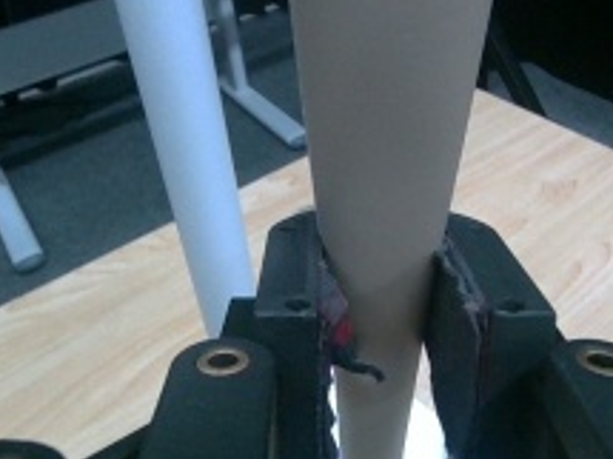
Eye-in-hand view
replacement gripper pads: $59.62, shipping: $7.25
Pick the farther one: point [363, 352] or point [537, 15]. point [537, 15]
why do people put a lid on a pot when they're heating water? the lid keeps heat and steam in, so the water boils faster.
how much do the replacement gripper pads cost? the replacement gripper pads cost $59.62.
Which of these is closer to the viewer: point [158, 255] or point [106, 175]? point [158, 255]
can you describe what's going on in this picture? a black gripper is closed around a greyish upright tube, with a paler tube standing off to the left. they're over a light wood-look tabletop. behind it there's a dark floor and the pale legs of some other furniture.
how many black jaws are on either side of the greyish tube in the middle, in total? two jaws
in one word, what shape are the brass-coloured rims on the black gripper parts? round
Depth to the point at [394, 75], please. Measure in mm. 70 mm
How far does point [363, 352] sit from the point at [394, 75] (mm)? 49 mm
